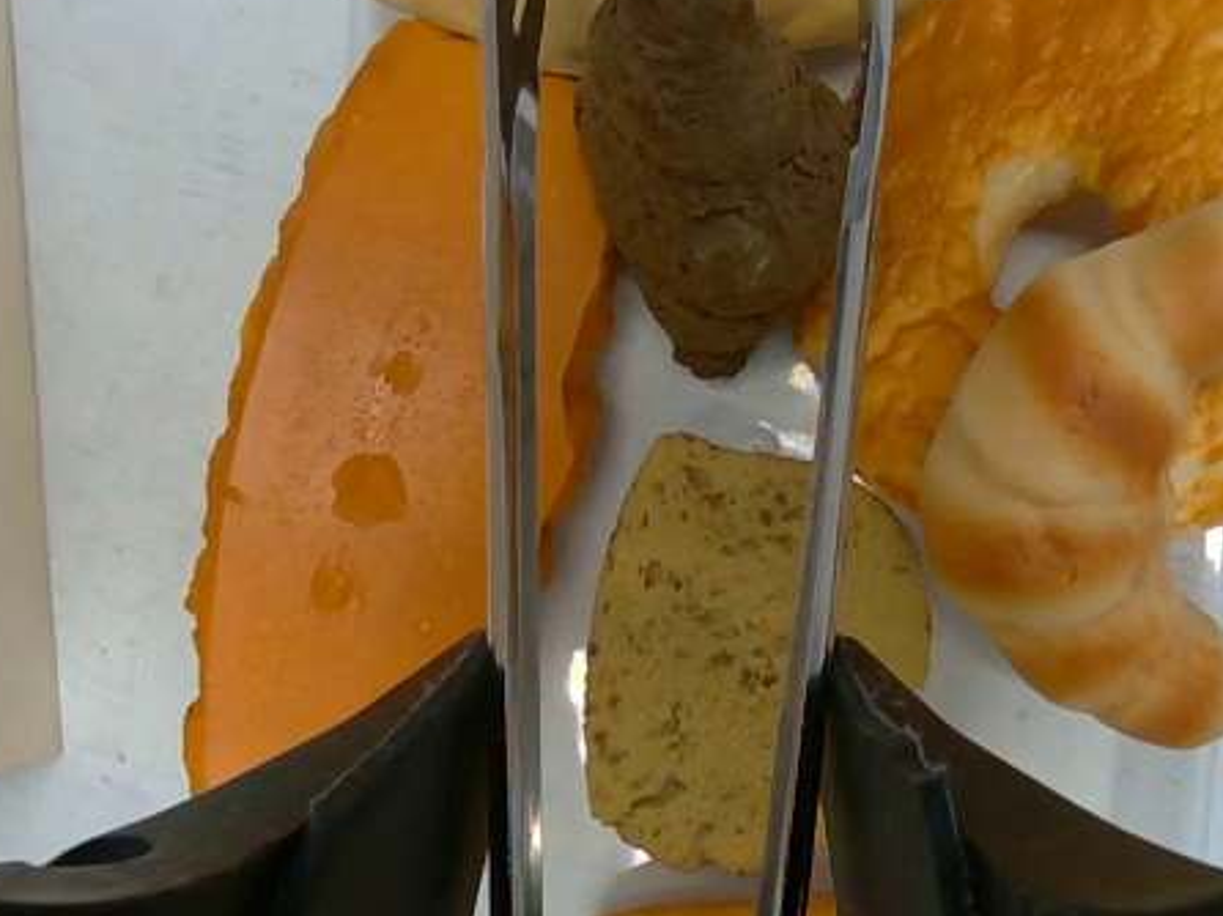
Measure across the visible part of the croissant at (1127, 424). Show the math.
Real size ~ 10.1 cm
Edges: (1067, 705), (1172, 220)
Size in pixels = sqrt((1172 - 1067)**2 + (705 - 220)**2) = 496 px
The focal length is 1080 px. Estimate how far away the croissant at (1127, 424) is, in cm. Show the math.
Depth = focal length * real size / size in pixels = 1080 * 10.1 / 496 = 22.0 cm
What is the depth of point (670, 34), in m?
0.199
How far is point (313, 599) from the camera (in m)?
0.265
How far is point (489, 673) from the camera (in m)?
0.136
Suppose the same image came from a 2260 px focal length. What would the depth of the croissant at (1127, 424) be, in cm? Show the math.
Depth = focal length * real size / size in pixels = 2260 * 10.1 / 496 = 46.0 cm
